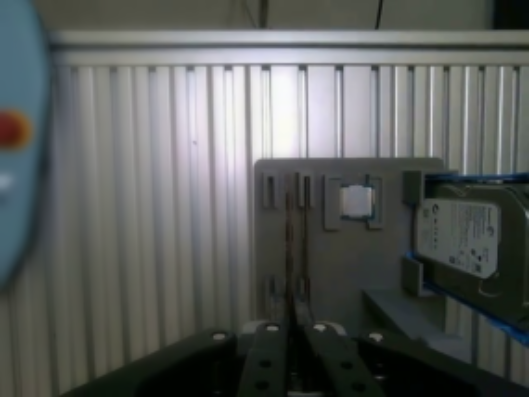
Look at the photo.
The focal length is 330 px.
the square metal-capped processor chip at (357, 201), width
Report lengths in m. 0.032
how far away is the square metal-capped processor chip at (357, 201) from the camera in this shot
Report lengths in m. 0.338
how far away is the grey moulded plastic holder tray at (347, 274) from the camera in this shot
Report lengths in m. 0.351
